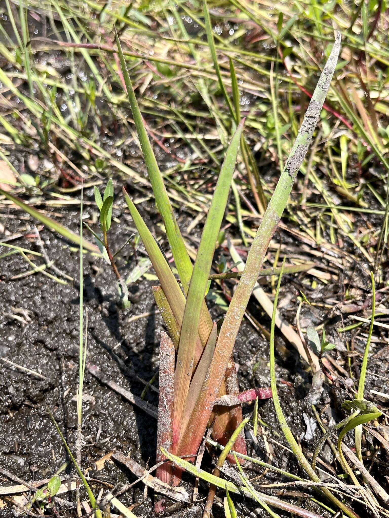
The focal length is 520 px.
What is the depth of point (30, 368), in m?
0.237
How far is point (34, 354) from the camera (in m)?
0.242
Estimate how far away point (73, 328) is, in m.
0.251
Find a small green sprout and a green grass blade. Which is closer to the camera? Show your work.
Small green sprout: pixel (103, 239), depth: about 22.5 cm
Green grass blade: pixel (255, 259), depth: about 17.9 cm
Compare the depths: 17.9 < 22.5
Closer: green grass blade
